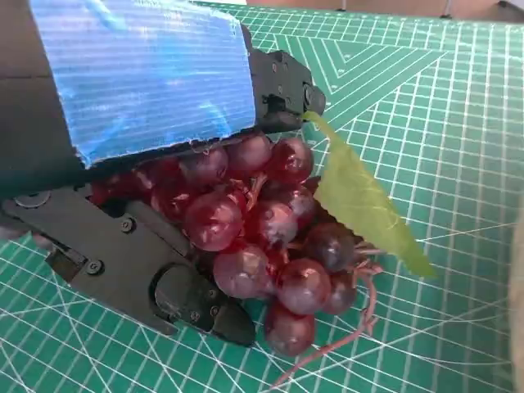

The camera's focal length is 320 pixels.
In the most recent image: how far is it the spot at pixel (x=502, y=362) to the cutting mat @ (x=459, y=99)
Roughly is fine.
Roughly 14 cm in a straight line.
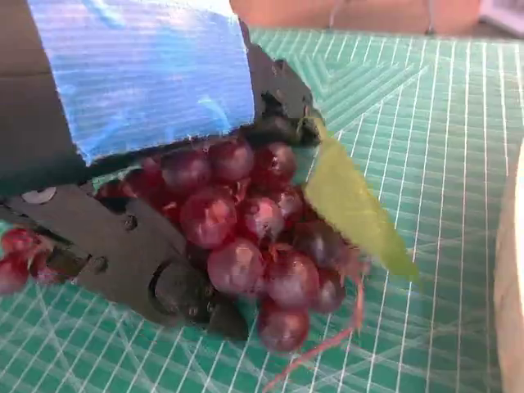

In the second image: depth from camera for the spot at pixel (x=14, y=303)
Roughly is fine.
Looks like 16 cm.
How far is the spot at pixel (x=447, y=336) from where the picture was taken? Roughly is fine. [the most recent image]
Maybe 12 cm.
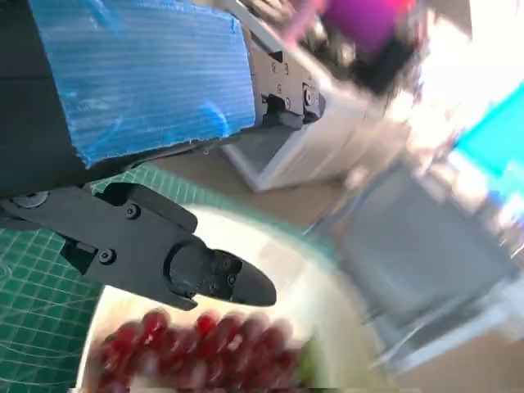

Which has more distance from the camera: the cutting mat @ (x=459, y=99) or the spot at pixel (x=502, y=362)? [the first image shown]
The cutting mat @ (x=459, y=99), by depth.
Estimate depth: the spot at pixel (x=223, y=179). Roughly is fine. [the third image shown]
The spot at pixel (x=223, y=179) sits about 187 cm away.
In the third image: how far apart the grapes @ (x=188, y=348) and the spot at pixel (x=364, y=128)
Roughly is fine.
It comes to 223 cm.
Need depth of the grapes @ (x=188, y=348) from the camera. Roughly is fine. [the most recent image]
20 cm or so.
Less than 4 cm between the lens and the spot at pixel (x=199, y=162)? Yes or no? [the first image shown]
No
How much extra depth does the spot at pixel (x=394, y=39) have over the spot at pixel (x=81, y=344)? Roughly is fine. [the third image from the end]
Roughly 9 cm farther from the camera.
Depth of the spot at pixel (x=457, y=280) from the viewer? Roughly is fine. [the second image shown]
13 cm.
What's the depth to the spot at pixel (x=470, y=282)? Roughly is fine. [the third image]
89 cm.
